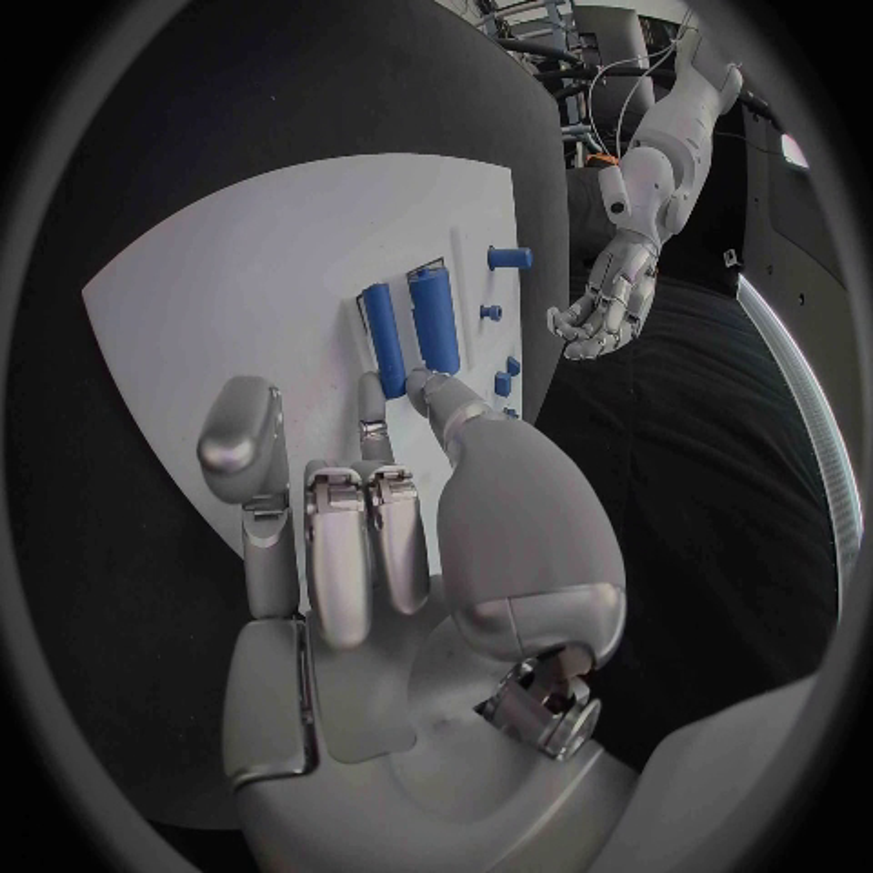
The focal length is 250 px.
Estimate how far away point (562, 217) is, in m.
0.47
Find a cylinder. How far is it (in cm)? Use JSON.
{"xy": [428, 290], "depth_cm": 14.0}
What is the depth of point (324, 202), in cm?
10.4
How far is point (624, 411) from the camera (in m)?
0.84
